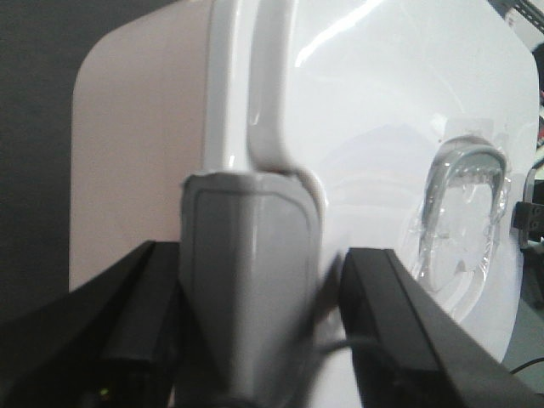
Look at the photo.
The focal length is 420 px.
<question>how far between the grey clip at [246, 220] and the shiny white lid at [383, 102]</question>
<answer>6.3 centimetres</answer>
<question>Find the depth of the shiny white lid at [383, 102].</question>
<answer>12.3 centimetres</answer>
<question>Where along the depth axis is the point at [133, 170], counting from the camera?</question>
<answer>12.9 centimetres</answer>
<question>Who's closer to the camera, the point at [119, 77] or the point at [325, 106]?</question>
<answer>The point at [325, 106]</answer>
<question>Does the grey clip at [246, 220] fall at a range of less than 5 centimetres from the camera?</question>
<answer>No</answer>
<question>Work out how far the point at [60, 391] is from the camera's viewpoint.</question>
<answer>6.2 centimetres</answer>
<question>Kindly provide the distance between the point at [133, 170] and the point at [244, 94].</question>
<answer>4.9 centimetres</answer>
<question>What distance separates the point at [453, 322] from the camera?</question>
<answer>7.9 centimetres</answer>
